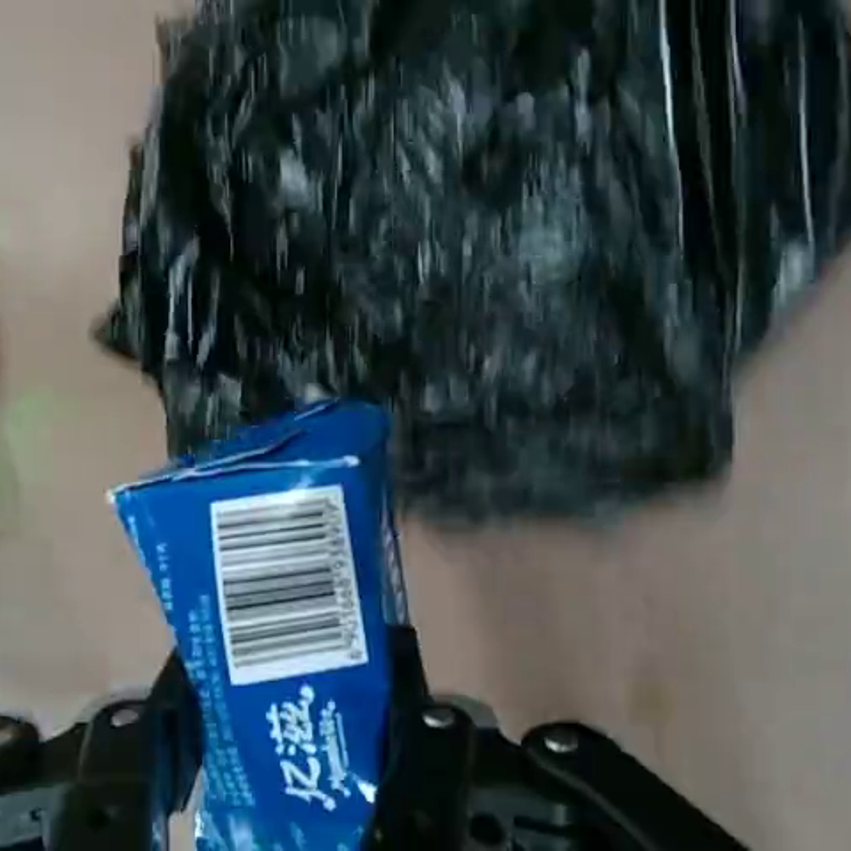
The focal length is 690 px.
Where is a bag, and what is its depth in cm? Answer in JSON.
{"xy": [481, 229], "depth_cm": 34.1}
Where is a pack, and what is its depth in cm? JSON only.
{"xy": [275, 623], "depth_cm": 12.2}
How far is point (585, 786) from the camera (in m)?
0.091
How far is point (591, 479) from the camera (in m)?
0.338
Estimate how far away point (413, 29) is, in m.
0.325
